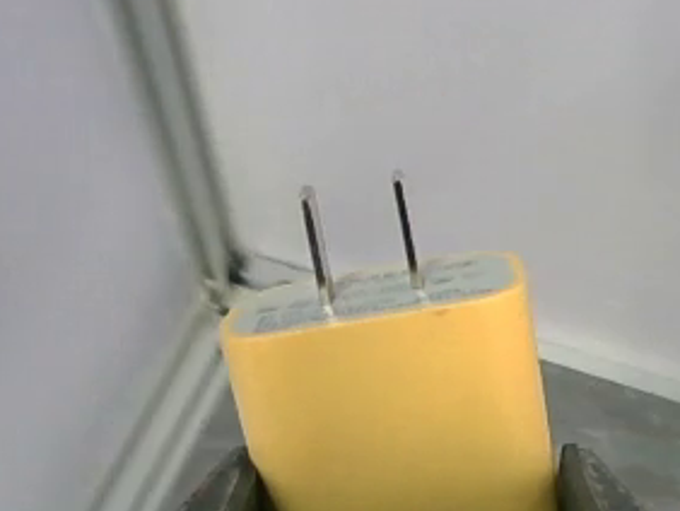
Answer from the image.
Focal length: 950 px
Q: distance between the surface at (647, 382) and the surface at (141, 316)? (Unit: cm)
35.8

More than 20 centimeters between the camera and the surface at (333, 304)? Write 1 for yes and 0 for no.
0

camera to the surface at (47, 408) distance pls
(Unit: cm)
58.8

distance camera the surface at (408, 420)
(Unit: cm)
12.2

